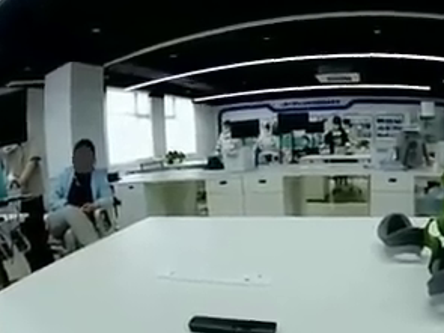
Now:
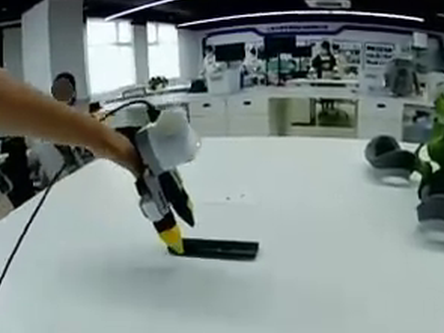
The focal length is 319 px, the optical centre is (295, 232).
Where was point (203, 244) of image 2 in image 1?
[222, 323]
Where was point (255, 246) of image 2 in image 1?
[273, 326]
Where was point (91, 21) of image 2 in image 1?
[111, 91]
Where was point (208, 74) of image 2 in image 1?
[224, 151]
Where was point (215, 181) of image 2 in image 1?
[234, 261]
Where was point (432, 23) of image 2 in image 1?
[438, 90]
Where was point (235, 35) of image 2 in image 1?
[250, 111]
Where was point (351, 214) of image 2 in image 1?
[365, 292]
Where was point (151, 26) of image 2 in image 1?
[168, 99]
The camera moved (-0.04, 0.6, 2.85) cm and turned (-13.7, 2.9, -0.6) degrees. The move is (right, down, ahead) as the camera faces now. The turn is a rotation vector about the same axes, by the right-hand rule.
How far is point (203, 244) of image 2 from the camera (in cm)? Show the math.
Match in image 1: (222, 323)
Lens distortion: small
Corrected for the turn = (222, 323) rotated by (13.7, -2.9, 0.6) degrees = (207, 244)
Parallax in x = 207 - 203 = 4 px, too small to triangulate
Depth by eye ≈ 49.2 cm
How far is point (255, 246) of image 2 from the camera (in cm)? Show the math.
Match in image 1: (273, 326)
Lens distortion: small
Corrected for the turn = (273, 326) rotated by (13.7, -2.9, 0.6) degrees = (257, 247)
Parallax in x = 257 - 255 = 2 px, too small to triangulate
Depth by eye ≈ 48.6 cm
